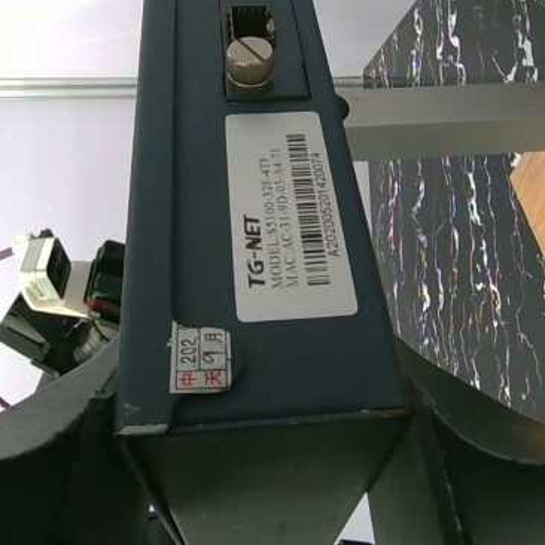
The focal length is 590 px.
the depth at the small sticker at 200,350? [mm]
89 mm
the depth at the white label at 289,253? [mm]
102 mm
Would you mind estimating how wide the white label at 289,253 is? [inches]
0.8 in
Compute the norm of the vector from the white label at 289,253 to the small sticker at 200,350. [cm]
2.4 cm
